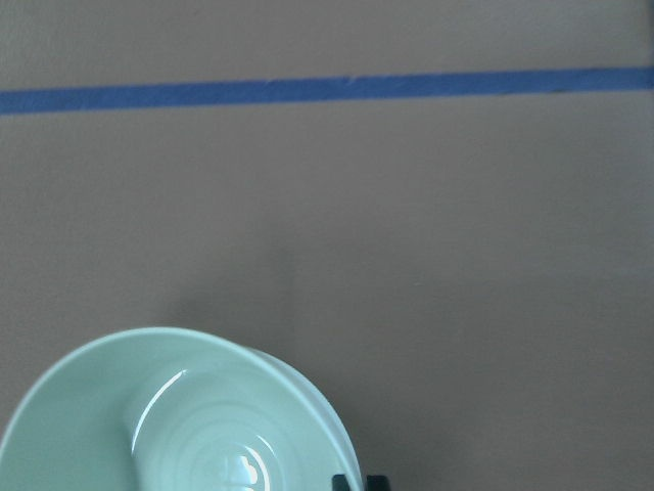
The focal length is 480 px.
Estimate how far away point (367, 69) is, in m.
0.192
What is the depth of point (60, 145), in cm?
18.8
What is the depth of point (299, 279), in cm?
18.7
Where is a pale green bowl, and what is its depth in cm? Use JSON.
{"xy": [153, 408], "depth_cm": 18.2}
